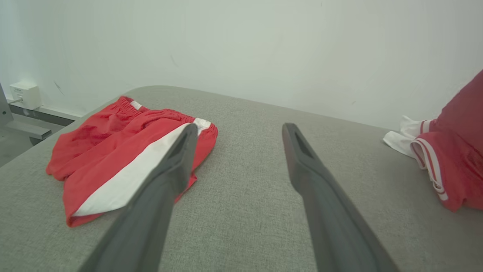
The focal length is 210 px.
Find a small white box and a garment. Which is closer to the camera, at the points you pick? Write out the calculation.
Small white box: pixel (25, 91), depth: about 76.8 cm
Garment: pixel (106, 154), depth: about 24.0 cm
Compare the depths: 24.0 < 76.8
Answer: garment
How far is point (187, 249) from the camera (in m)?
0.193
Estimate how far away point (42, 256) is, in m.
0.170
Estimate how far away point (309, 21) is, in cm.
57.4
